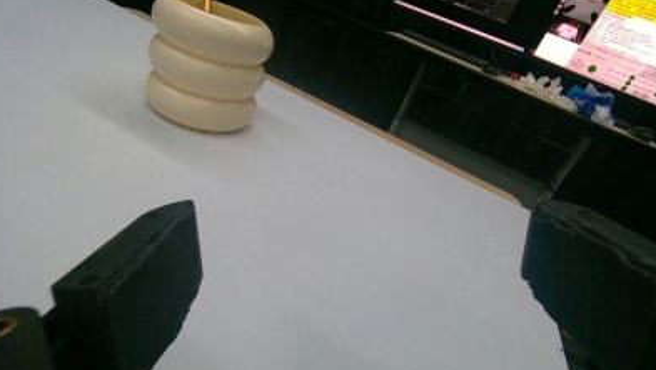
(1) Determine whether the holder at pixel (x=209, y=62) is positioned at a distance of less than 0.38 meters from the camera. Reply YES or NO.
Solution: YES
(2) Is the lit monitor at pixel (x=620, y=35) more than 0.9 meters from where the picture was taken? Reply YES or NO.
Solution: YES
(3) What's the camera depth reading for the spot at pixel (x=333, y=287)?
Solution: That's 0.22 meters.
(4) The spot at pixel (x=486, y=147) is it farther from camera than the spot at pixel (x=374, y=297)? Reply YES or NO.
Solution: YES
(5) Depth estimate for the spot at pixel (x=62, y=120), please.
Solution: It's 0.27 meters away.
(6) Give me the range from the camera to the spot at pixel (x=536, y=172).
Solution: Somewhere near 1.72 meters.
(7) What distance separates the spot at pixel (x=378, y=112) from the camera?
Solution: Depth: 1.95 meters.
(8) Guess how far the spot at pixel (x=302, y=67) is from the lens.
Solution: Looks like 1.84 meters.
